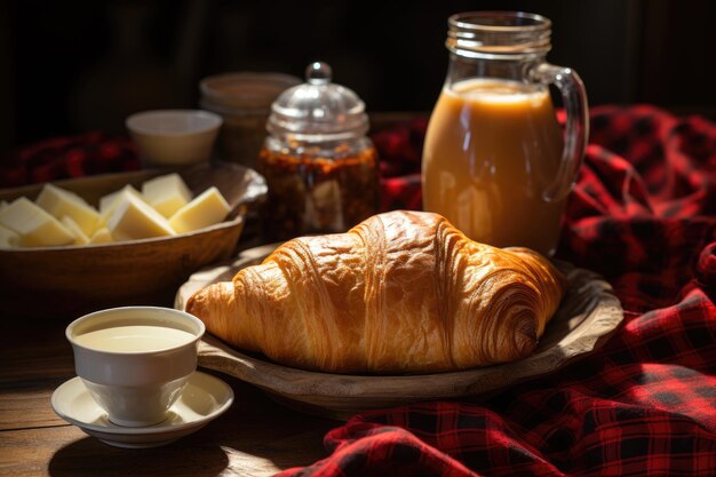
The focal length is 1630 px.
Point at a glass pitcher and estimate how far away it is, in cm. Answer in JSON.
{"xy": [504, 133], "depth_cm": 96.7}
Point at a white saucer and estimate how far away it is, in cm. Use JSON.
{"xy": [175, 426], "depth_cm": 76.7}
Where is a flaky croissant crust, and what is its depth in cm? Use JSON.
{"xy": [386, 300], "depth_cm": 80.8}
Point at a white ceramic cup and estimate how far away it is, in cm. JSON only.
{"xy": [135, 359], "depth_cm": 75.4}
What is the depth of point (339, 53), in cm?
131.1
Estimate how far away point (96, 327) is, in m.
0.789
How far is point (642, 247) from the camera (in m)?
1.016
